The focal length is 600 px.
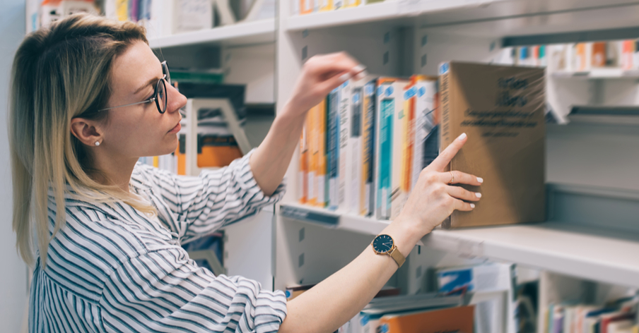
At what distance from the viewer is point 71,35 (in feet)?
4.08

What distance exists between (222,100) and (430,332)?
3.72ft

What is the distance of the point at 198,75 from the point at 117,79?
1061mm

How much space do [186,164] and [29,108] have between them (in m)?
0.80

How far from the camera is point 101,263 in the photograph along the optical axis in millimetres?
1067

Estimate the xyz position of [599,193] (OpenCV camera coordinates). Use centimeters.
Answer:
(60, 6, 126)

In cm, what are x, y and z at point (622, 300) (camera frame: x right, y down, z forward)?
(67, 30, 131)

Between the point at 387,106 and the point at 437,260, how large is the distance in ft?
2.07

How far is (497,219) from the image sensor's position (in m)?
1.15

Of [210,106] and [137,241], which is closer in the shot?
[137,241]

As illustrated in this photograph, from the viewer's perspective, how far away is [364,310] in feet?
4.32

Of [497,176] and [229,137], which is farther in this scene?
[229,137]

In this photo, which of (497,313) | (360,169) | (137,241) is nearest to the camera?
(137,241)

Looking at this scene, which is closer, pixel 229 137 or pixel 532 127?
pixel 532 127

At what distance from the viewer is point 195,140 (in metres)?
2.03

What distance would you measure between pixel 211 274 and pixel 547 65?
0.90 meters

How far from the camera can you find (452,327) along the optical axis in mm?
1339

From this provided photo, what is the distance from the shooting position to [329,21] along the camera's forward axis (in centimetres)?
135

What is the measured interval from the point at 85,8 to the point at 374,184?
7.45ft

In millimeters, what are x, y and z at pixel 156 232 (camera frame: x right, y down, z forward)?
(-308, 125, 1152)

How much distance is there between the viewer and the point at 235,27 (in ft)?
5.56

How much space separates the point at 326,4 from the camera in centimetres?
141

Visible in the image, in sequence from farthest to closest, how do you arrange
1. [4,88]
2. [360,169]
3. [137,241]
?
[4,88] > [360,169] > [137,241]
